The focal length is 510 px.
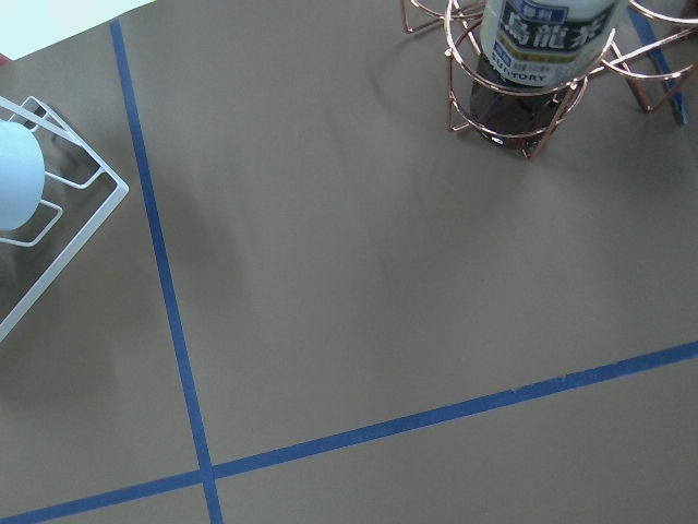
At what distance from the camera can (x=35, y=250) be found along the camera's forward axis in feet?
1.432

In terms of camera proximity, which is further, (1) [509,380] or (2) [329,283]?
(2) [329,283]

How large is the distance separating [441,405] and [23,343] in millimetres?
349

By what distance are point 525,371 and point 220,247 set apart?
0.246 m

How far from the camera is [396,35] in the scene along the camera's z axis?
400 mm

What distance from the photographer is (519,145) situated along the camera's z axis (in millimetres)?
364

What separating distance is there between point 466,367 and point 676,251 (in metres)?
0.161

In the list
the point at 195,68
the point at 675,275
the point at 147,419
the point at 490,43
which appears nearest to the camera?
the point at 490,43

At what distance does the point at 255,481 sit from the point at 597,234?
11.93 inches

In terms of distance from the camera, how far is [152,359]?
0.404 meters

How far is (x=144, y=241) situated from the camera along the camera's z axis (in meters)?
0.419

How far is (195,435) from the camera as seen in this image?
38.9 centimetres

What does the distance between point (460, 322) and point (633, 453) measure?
0.137m

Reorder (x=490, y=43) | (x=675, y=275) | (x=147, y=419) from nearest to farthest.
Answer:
(x=490, y=43) → (x=675, y=275) → (x=147, y=419)

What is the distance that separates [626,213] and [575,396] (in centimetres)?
13.1

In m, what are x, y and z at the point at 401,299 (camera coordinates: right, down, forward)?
(0.038, 0.025, 0.372)

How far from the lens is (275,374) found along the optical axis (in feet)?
1.257

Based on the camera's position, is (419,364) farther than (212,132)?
No

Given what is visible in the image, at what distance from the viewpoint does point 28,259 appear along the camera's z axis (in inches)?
17.19

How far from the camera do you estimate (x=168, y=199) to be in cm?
42.0

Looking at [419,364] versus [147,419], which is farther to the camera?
[147,419]

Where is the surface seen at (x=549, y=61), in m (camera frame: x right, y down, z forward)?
(0.095, -0.096, 0.240)

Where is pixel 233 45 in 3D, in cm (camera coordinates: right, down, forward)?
(-9.7, -18.5, 42.7)
